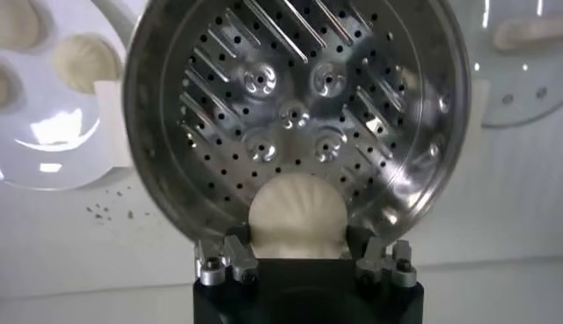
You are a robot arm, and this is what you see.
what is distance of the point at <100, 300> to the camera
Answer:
The camera sees the point at <100, 300> at a depth of 509 millimeters.
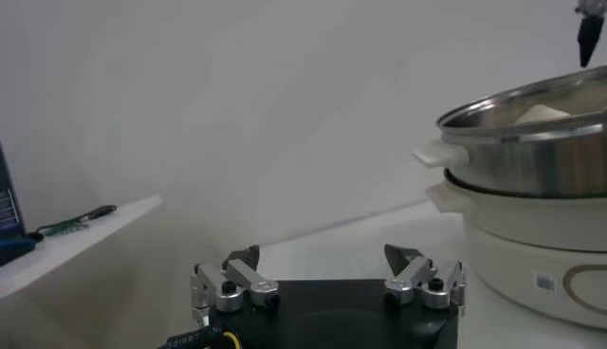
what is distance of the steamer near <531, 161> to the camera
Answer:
The camera sees the steamer near <531, 161> at a depth of 289 millimeters.
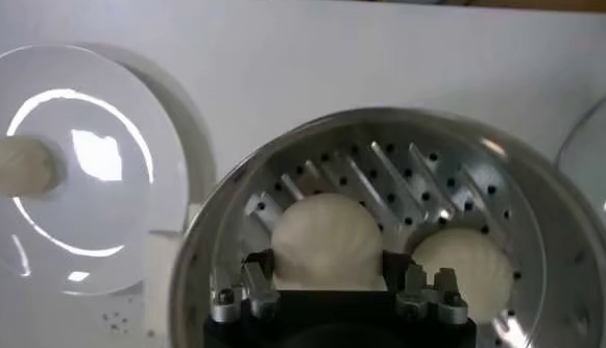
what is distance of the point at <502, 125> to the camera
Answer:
The camera sees the point at <502, 125> at a depth of 392 millimeters.
